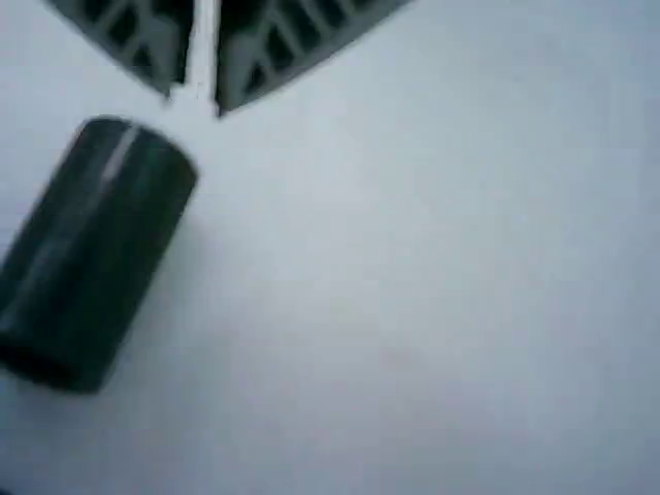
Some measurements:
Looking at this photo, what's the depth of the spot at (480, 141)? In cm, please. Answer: About 16.6 cm
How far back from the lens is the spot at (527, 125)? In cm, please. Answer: About 16.3 cm
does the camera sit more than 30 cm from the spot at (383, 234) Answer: No
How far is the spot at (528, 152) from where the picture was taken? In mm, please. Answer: About 167 mm
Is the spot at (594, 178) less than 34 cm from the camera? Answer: Yes
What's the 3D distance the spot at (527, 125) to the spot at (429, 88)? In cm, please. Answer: About 3.7 cm
